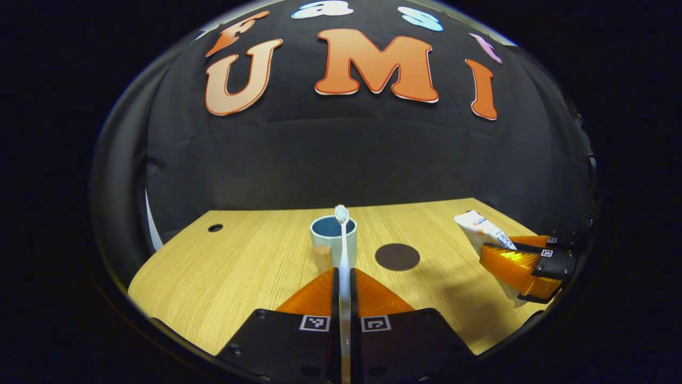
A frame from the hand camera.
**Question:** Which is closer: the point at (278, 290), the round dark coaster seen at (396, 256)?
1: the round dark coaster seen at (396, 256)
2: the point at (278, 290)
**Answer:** 2

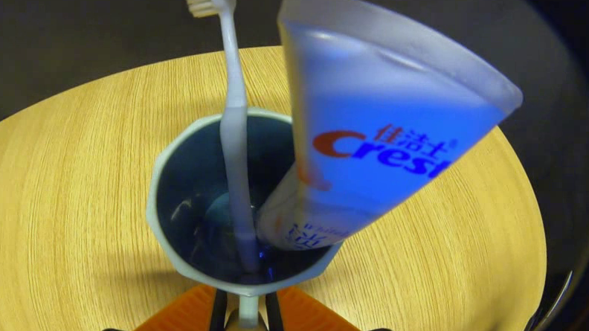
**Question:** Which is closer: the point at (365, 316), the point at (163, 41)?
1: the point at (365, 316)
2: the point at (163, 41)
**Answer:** 1

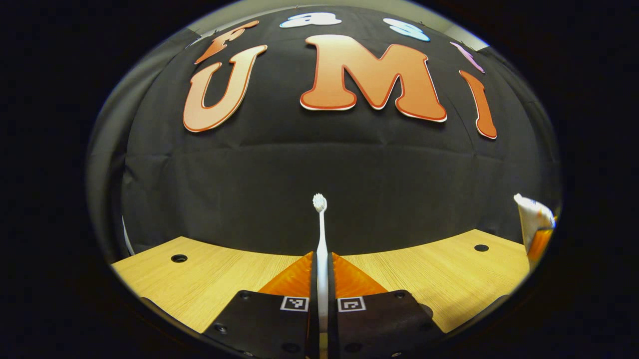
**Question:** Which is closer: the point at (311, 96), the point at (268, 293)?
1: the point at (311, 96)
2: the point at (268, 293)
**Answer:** 2

